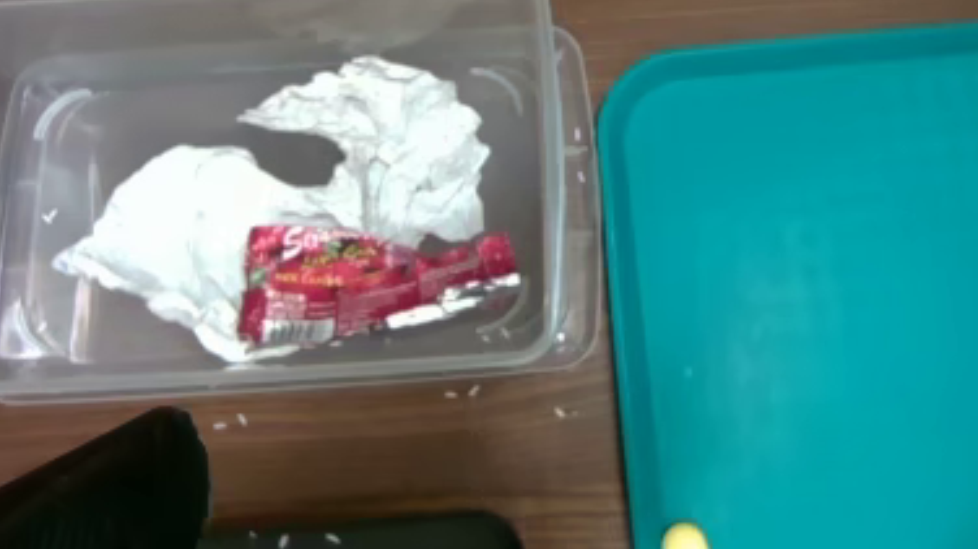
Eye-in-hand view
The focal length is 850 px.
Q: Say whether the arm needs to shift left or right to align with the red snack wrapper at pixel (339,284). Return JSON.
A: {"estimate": "left"}
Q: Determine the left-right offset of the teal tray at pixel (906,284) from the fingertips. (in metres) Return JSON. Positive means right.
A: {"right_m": 0.156}
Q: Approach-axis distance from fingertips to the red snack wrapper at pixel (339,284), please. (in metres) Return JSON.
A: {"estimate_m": 0.274}
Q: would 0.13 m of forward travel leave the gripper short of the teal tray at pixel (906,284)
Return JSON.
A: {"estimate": true}
